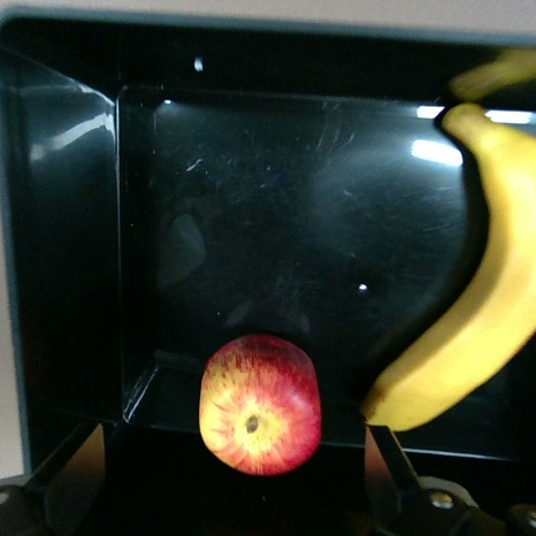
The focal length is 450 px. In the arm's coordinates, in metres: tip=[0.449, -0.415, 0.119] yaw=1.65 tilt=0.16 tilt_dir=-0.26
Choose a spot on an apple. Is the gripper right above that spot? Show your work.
Apple: at (260, 396)
Where the gripper would land: (248, 374)
Offset right in the image ≈ 0.006 m
Offset up in the image ≈ -0.010 m
Image right, in the arm's axes = (cos(yaw), sin(yaw)) = (cos(1.65), sin(1.65)) = (-0.079, 0.997)
Image up, in the arm's axes = (-sin(yaw), cos(yaw)) = (-0.997, -0.079)
Move = offset right × image right + offset up × image up = 0.006 × (-0.079, 0.997) + (-0.010) × (-0.997, -0.079) = (0.009, 0.007) m
Goal = tip + move = (0.449, -0.415) + (0.009, 0.007) = (0.458, -0.408) m
Distance to move = √(0.009² + 0.007²) = 0.011 m
Lined up (within 0.02 m)? 0.011 < 0.02, so yes
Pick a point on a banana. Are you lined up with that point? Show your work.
Banana: at (520, 278)
Where the gripper would land: (248, 374)
Offset right in the image ≈ 0.137 m
Offset up in the image ≈ 0.046 m
Image right, in the arm's axes = (cos(yaw), sin(yaw)) = (cos(1.65), sin(1.65)) = (-0.079, 0.997)
Image up, in the arm's axes = (-sin(yaw), cos(yaw)) = (-0.997, -0.079)
Move = offset right × image right + offset up × image up = 0.137 × (-0.079, 0.997) + 0.046 × (-0.997, -0.079) = (-0.057, 0.133) m
Goal = tip + move = (0.449, -0.415) + (-0.057, 0.133) = (0.392, -0.282) m
Distance to move = √((-0.057)² + 0.133²) = 0.145 m
Lined up (within 0.02 m)? 0.145 ≥ 0.02, so no
